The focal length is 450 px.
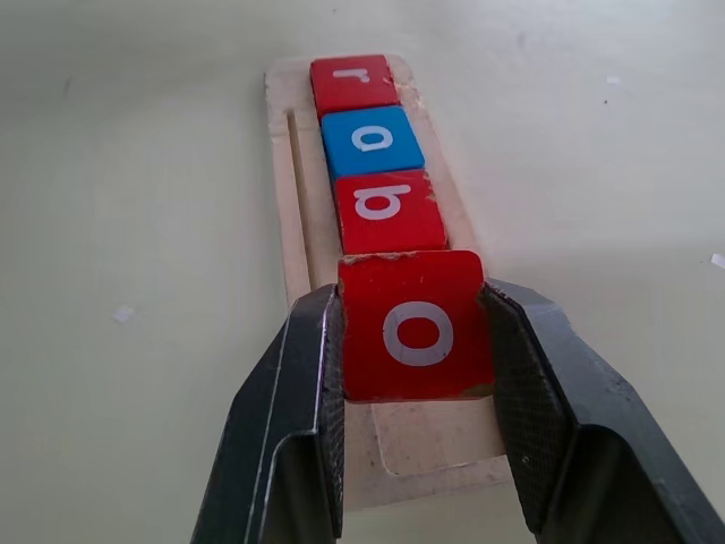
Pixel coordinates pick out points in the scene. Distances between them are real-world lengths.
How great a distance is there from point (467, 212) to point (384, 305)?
0.071 m

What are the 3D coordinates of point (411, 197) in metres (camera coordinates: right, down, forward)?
(0.018, -0.023, 0.141)

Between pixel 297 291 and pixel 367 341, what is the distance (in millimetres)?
42

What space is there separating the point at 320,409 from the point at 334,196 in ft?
0.309

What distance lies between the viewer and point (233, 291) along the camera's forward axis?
5.36 inches

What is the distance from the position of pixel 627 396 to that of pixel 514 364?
19 millimetres

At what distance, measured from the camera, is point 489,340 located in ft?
0.308

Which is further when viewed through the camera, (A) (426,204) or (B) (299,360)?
(A) (426,204)

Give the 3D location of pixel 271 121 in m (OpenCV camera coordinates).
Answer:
(-0.032, -0.057, 0.170)

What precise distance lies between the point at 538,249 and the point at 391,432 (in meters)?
0.079

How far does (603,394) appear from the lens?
61 mm

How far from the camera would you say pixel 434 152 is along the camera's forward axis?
16.7 centimetres

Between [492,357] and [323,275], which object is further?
[323,275]

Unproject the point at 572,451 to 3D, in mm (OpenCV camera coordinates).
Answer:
(29, 24, 59)

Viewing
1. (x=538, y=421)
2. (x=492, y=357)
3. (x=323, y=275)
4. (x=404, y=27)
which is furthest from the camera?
(x=404, y=27)

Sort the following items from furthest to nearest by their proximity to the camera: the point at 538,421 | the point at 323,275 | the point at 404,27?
the point at 404,27, the point at 323,275, the point at 538,421

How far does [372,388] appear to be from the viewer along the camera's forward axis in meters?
0.094

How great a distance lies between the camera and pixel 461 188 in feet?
0.530

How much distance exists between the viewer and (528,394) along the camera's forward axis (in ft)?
0.228

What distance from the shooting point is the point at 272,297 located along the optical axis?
135 millimetres

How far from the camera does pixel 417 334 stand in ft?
0.317

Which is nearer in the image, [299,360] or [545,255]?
[299,360]
